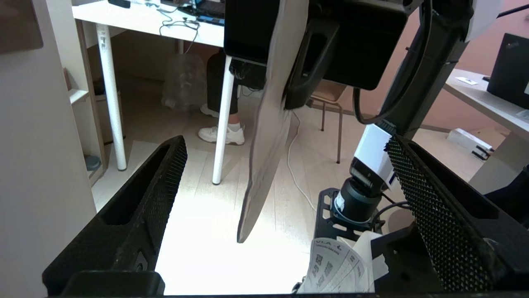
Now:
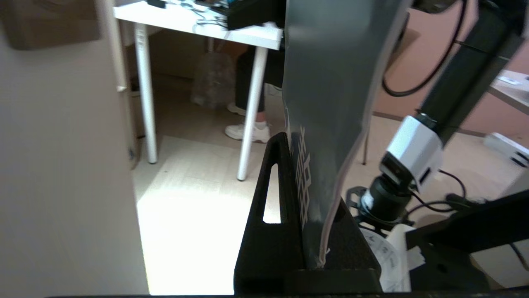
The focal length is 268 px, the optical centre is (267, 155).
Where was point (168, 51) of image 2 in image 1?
[136, 51]
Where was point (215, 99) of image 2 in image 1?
[188, 102]
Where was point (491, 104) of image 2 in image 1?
[453, 103]
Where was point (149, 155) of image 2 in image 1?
[118, 161]
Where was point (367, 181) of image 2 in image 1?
[340, 181]
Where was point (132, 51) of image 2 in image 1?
[94, 53]
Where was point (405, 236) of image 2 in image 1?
[371, 244]
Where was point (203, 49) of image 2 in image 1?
[173, 50]
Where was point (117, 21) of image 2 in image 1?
[76, 22]
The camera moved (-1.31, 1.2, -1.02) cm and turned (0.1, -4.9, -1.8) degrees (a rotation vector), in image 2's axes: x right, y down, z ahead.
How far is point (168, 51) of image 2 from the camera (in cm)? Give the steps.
Match in image 1: (136, 51)
Lens distortion: small
Corrected for the turn = (136, 51) rotated by (-0.1, 4.9, 1.8) degrees = (167, 52)
Parallax in x = 167 - 168 = -1 px, too small to triangulate
Depth: about 204.7 cm
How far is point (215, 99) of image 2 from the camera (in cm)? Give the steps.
Match in image 1: (188, 102)
Lens distortion: small
Corrected for the turn = (188, 102) rotated by (-0.1, 4.9, 1.8) degrees = (214, 102)
Parallax in y = 102 - 99 = 3 px, too small to triangulate
Depth: about 187.7 cm
